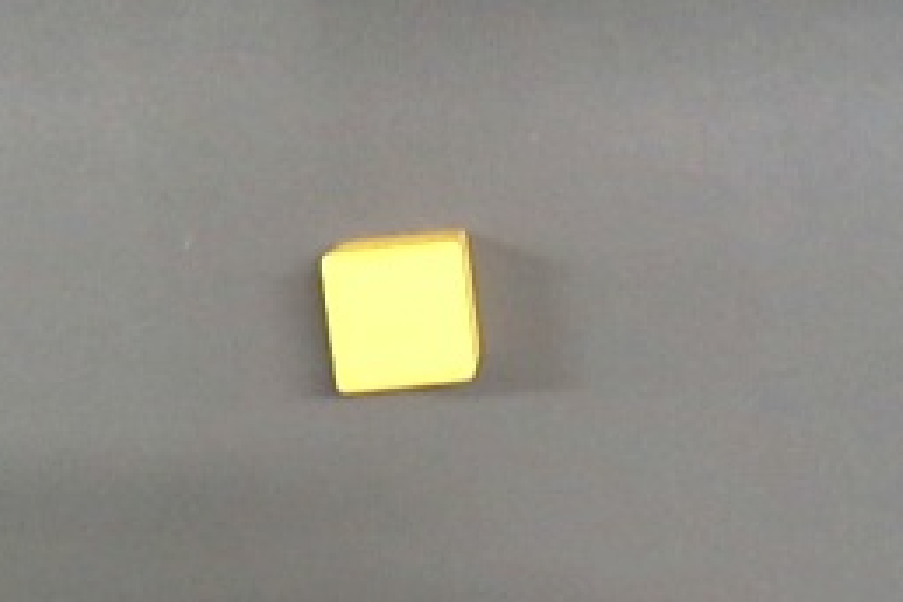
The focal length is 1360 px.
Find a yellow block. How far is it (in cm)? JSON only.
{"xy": [397, 288], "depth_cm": 47.8}
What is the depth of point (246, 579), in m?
0.56
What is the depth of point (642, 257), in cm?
52.4
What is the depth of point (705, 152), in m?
0.52
